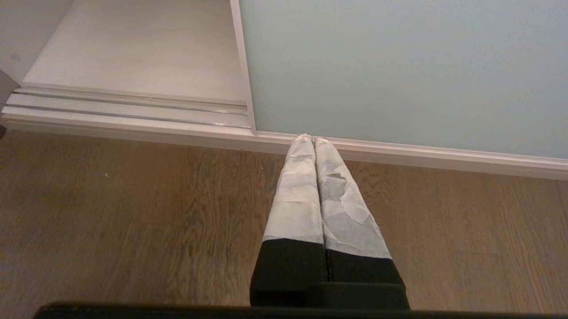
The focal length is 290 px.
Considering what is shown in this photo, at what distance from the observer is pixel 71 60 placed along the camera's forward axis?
830mm

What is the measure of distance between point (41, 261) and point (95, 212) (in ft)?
0.502

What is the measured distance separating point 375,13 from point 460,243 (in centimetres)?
62.7

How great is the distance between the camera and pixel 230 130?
0.762 meters

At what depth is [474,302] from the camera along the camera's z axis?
0.678m

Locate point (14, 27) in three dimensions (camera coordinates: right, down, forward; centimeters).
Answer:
(-73.7, -36.2, 75.9)

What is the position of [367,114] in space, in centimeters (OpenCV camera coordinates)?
(17.9, -10.2, 63.1)

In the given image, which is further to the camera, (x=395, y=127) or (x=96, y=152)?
(x=96, y=152)

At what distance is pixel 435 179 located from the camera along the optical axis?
0.803 m

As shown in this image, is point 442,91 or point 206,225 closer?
point 442,91

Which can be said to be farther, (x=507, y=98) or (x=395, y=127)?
(x=395, y=127)

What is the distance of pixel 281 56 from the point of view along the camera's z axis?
1.636 feet

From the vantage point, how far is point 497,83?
1.681 ft

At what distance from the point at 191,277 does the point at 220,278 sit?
6.8 centimetres

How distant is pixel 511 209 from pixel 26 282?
124.1cm

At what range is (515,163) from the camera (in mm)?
754

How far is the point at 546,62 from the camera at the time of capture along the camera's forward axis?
463 mm
